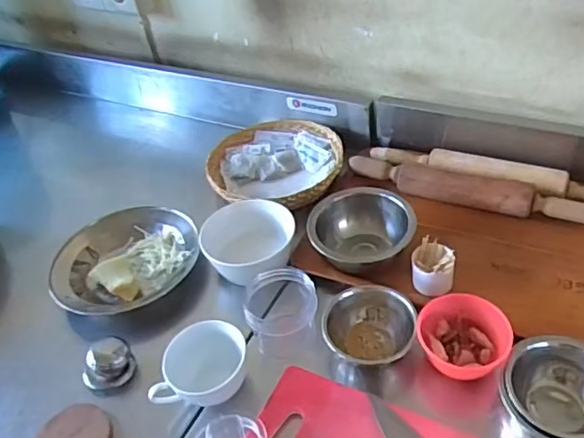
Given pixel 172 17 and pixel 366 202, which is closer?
pixel 366 202

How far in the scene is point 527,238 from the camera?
793 millimetres

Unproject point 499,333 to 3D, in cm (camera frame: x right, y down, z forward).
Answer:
(24.0, 13.3, 63.5)

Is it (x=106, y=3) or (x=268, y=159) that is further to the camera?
(x=106, y=3)

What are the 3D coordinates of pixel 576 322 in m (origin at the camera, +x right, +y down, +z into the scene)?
(0.355, 0.130, 0.679)

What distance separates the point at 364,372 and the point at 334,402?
75 mm

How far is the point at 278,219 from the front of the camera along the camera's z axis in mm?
829

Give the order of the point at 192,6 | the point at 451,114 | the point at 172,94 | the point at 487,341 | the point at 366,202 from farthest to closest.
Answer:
the point at 172,94 → the point at 192,6 → the point at 451,114 → the point at 366,202 → the point at 487,341

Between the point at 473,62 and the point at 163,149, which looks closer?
the point at 473,62

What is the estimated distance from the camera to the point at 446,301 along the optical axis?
666mm

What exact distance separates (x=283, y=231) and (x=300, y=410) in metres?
0.279

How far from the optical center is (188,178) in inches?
50.22

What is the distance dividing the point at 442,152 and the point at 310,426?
18.88 inches

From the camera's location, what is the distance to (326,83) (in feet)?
3.320

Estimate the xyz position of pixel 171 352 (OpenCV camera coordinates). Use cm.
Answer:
(-13.8, 15.3, 64.5)

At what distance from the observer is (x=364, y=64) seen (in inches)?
37.54

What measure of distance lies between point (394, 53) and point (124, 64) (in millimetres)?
631

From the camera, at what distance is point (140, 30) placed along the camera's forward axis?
1181 millimetres

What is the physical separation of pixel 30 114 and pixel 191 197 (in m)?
0.663

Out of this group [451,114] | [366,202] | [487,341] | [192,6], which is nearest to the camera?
[487,341]

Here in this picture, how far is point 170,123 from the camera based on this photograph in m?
1.256

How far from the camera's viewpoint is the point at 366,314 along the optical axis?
0.679 meters

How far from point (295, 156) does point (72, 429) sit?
1.796ft
